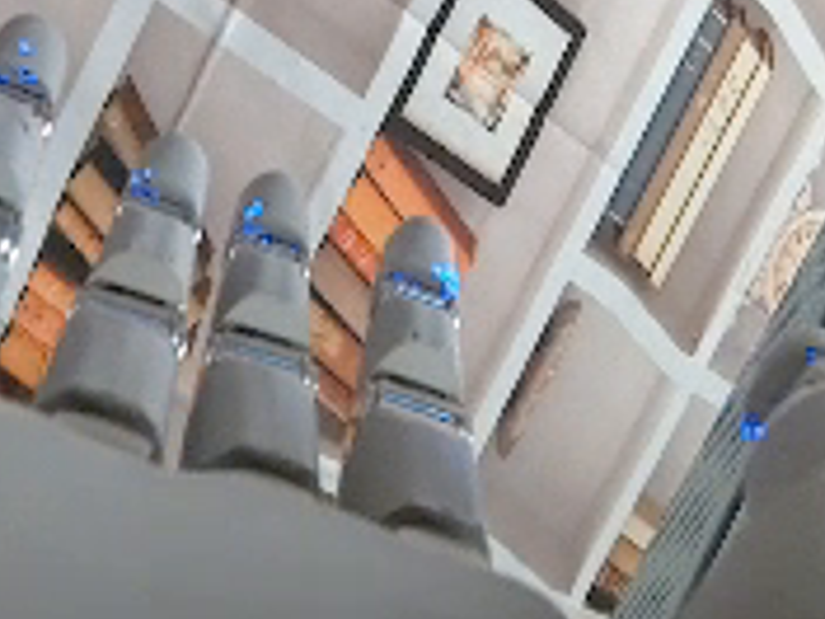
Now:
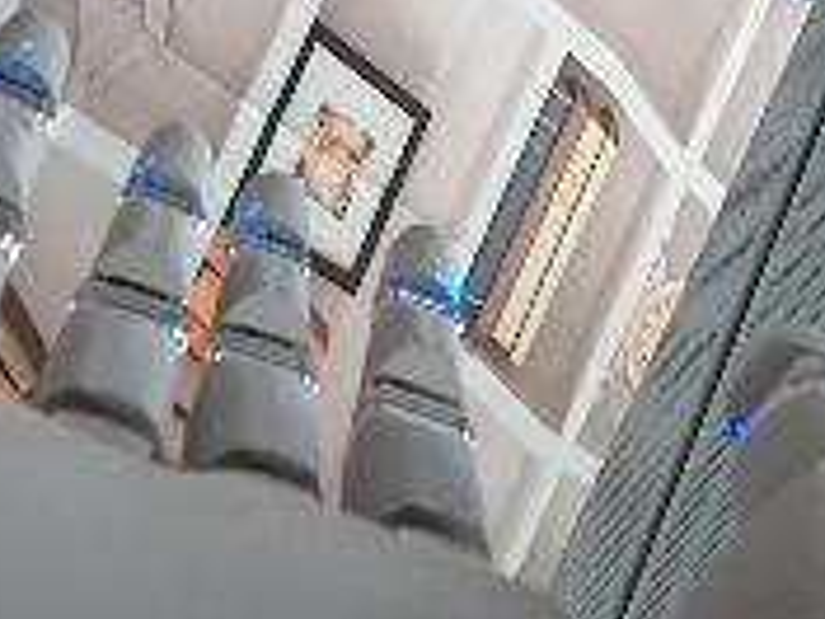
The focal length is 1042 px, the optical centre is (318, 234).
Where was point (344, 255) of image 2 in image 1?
[493, 167]
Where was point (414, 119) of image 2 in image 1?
[570, 35]
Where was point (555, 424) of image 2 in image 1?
[689, 346]
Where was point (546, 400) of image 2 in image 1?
[681, 322]
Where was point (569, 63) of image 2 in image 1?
out of view
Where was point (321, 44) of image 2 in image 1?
out of view
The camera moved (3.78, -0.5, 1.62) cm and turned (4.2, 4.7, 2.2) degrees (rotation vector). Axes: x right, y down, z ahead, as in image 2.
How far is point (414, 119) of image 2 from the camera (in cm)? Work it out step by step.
Same point in image 1: (570, 35)
Lens distortion: small, but non-square pixels can throw off triangulation
Estimated depth ≈ 61.2 cm
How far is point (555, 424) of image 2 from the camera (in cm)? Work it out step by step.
Same point in image 1: (689, 346)
Lens distortion: small, but non-square pixels can throw off triangulation
Estimated depth ≈ 70.7 cm
